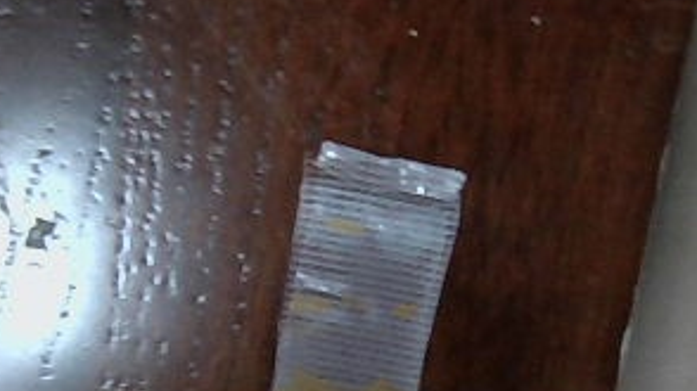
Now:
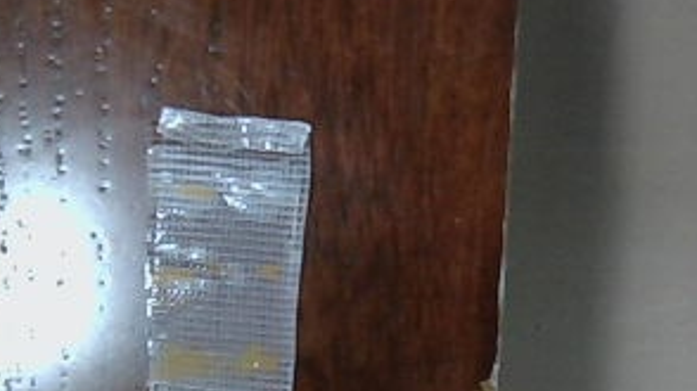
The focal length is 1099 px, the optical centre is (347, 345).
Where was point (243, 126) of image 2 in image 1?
[399, 169]
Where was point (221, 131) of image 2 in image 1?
[378, 171]
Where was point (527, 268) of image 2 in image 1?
hidden
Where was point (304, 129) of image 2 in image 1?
[458, 177]
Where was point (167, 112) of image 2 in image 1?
[327, 147]
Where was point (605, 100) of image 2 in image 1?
[679, 158]
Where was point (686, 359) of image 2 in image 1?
out of view
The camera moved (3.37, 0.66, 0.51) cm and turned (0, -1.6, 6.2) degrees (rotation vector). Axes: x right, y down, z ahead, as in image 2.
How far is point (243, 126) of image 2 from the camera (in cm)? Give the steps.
Match in image 1: (399, 169)
Lens distortion: small
Without the rotation = (399, 169) rotated by (0, 1.6, -6.2) degrees = (410, 162)
Disparity in x = 410 − 243 = 167 px
Pixels from centre = 410 − 347 = 63 px
Depth = (focal length × move right − pixels from centre × move ahead) ÷ disparity = (1099 × 3.37 − 63 × 0.51) ÷ 167 = (3703.63 − 32.13) ÷ 167 = 3671.5 ÷ 167 = 22.0 cm
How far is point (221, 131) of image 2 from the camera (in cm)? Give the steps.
Match in image 1: (378, 171)
Lens distortion: small
Without the rotation = (378, 171) rotated by (0, 1.6, -6.2) degrees = (390, 167)
Disparity in x = 390 − 221 = 169 px
Pixels from centre = 390 − 347 = 43 px
Depth = (focal length × move right − pixels from centre × move ahead) ÷ disparity = (1099 × 3.37 − 43 × 0.51) ÷ 169 = (3703.63 − 21.93) ÷ 169 = 3681.7 ÷ 169 = 21.8 cm
